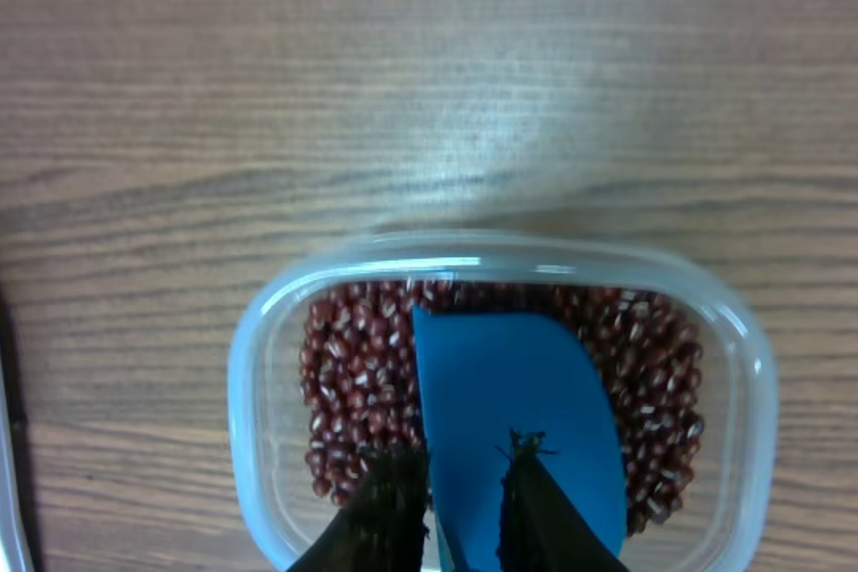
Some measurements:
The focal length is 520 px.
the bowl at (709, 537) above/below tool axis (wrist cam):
Down 7 centimeters.
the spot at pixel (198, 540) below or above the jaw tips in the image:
Below.
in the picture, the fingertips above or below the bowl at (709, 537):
Above.
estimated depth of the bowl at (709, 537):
16 centimeters.
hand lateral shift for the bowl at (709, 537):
Right 7 centimeters.
